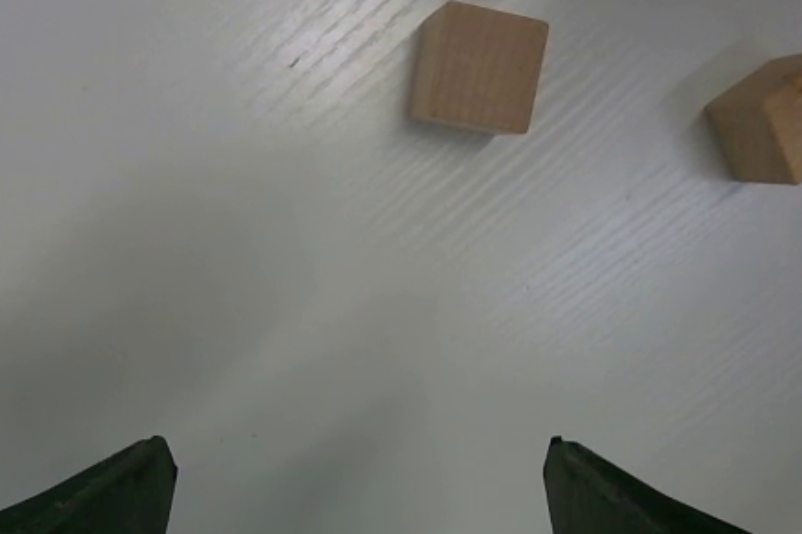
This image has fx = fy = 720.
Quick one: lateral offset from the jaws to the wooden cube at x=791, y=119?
right: 129 mm

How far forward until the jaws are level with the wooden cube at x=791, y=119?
111 mm

